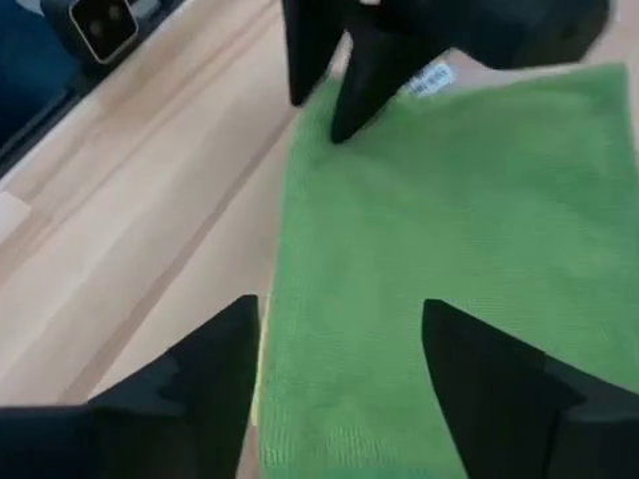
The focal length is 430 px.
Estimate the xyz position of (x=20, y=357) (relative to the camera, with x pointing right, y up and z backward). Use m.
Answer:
(-0.152, -0.060, -0.211)

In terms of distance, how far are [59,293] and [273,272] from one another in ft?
0.385

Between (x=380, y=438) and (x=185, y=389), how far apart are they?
5.62 inches

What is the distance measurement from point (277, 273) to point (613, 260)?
0.540ft

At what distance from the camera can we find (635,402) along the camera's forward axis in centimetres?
6.3

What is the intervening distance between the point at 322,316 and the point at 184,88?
0.189m

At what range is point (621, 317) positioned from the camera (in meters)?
0.202

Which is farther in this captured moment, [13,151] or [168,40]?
[168,40]

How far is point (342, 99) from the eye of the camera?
0.654 feet

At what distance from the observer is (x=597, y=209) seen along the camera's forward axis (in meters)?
0.227

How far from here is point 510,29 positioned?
117 millimetres

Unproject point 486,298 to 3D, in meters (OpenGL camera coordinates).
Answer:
(0.079, -0.028, -0.209)

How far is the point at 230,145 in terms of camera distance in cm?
27.0

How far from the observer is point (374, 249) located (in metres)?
0.227

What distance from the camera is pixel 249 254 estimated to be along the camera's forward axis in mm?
235

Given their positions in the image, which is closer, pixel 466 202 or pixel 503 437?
pixel 503 437

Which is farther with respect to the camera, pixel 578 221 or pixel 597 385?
pixel 578 221

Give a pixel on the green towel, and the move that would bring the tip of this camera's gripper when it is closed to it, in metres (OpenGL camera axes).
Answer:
(475, 228), offset (0.074, 0.025, -0.117)
